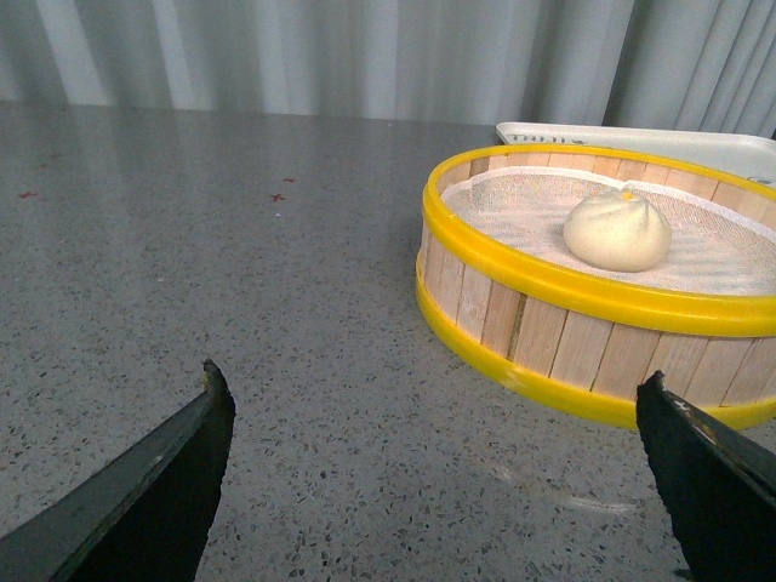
> Would rotating the camera to the right push the white bun further from the centre of view?
A. no B. yes
A
> Suppose the image is mirrored so that its top and bottom trade places. Is the white bun then on the left or right side?
A. right B. left
A
